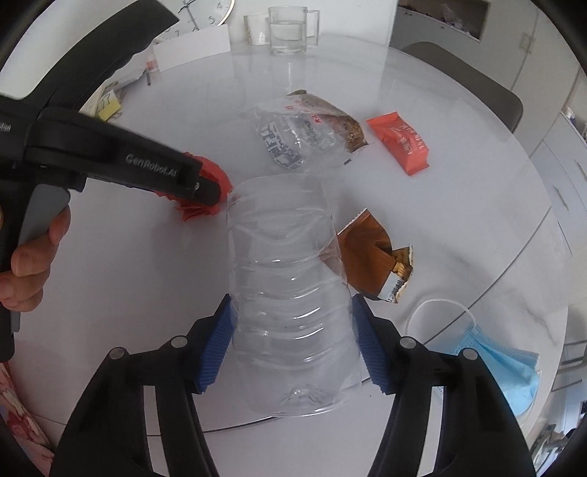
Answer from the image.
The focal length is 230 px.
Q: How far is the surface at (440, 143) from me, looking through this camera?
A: 24.1 cm
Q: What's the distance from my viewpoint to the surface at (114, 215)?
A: 18.4 cm
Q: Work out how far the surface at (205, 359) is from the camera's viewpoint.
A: 7.0 cm
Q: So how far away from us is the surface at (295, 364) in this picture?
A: 9.8 cm
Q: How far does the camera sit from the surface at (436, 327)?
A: 14.1 cm
